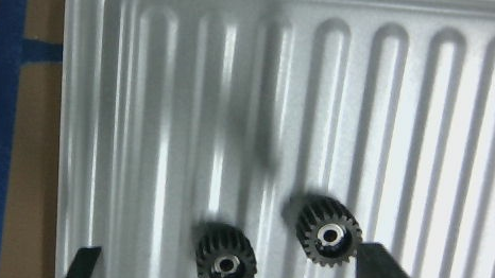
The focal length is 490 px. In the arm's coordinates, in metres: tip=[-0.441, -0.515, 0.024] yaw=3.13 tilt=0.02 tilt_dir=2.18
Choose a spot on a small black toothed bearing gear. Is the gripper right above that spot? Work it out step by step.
Small black toothed bearing gear: pixel (225, 257)
Going straight down, the gripper lands at: (223, 240)
Error right in the picture ~ 0.000 m
Error up in the picture ~ -0.007 m
Picture right, in the arm's axes = (cos(yaw), sin(yaw)) = (cos(3.13), sin(3.13)) = (-1.000, 0.012)
Picture up, in the arm's axes = (-sin(yaw), cos(yaw)) = (-0.012, -1.000)
Move = error right * picture right + error up * picture up = 0.000 * (-1.000, 0.012) + (-0.007) * (-0.012, -1.000) = (0.000, 0.007) m
New position = tip + move = (-0.441, -0.515) + (0.000, 0.007) = (-0.441, -0.508) m
Distance to move = sqrt(0.000**2 + 0.007**2) = 0.007 m
Lined up (within 0.02 m)? 0.007 < 0.02, so yes
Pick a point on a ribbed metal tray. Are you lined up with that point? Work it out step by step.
Ribbed metal tray: pixel (251, 68)
Going straight down, the gripper lands at: (223, 240)
Error right in the picture ~ 0.010 m
Error up in the picture ~ 0.061 m
Picture right, in the arm's axes = (cos(yaw), sin(yaw)) = (cos(3.13), sin(3.13)) = (-1.000, 0.012)
Picture up, in the arm's axes = (-sin(yaw), cos(yaw)) = (-0.012, -1.000)
Move = error right * picture right + error up * picture up = 0.010 * (-1.000, 0.012) + 0.061 * (-0.012, -1.000) = (-0.011, -0.061) m
New position = tip + move = (-0.441, -0.515) + (-0.011, -0.061) = (-0.452, -0.576) m
Distance to move = sqrt((-0.011)**2 + (-0.061)**2) = 0.062 m
Lined up (within 0.02 m)? 0.062 >= 0.02, so no
